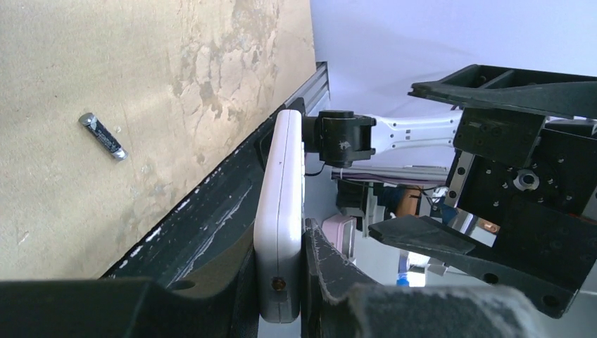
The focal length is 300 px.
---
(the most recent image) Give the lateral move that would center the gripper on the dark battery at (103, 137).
14.1 cm left
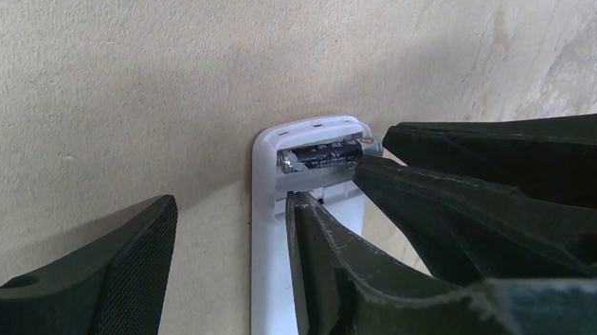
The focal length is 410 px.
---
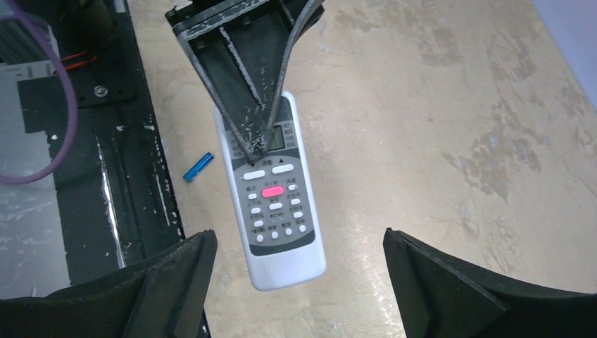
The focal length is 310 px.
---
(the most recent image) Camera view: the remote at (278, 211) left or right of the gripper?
left
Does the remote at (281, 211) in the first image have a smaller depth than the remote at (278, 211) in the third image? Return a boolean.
true
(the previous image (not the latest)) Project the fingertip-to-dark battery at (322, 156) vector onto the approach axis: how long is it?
2.2 cm
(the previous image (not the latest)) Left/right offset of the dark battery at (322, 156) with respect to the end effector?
3.4 cm right
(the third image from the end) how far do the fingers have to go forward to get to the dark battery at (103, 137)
8.9 cm
